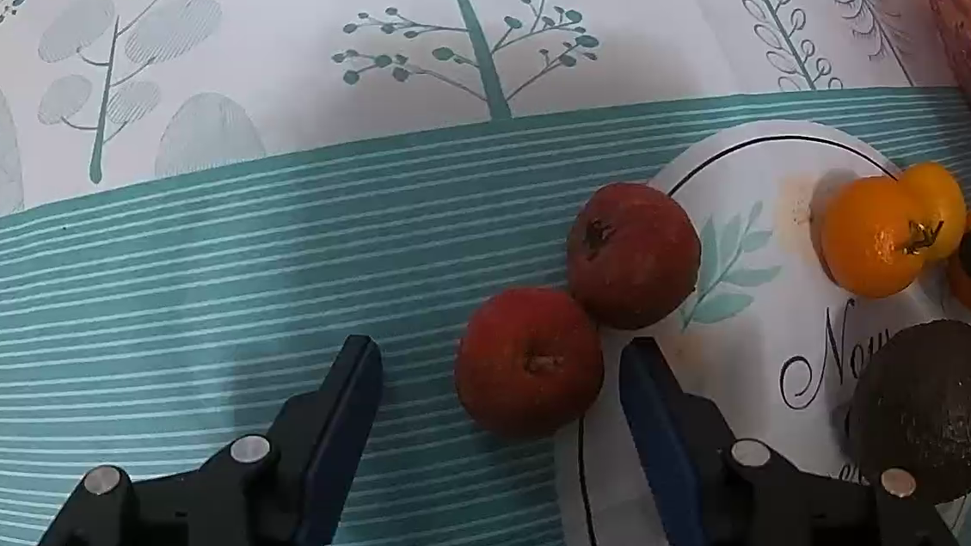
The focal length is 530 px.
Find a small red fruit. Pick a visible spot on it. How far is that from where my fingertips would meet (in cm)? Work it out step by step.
Where the fingertips would meet: pixel (491, 353), depth ~ 13.1 cm
Small red fruit: pixel (527, 368), depth ~ 10.4 cm
Forward = object depth - fingertip depth = 10.4 - 13.1 = -2.7 cm
Right of the fingertips ~ 0.7 cm
Down from the fingertips ~ -0.4 cm
Total distance = sqrt(forward**2 + right**2 + down**2) = sqrt((-2.7)**2 + 0.7**2 + (-0.4)**2) = 2.8 cm
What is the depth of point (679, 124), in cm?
16.1
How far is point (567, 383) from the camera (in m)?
0.10
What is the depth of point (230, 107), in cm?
14.2
